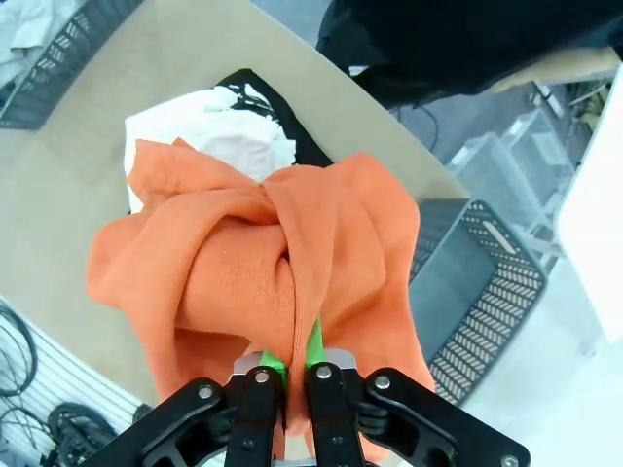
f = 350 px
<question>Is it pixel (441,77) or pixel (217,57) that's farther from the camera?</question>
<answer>pixel (441,77)</answer>
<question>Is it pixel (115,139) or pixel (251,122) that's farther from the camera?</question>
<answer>pixel (115,139)</answer>
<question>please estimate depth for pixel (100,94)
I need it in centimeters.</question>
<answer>40.6 centimetres</answer>
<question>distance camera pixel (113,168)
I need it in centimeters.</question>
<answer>43.0 centimetres</answer>
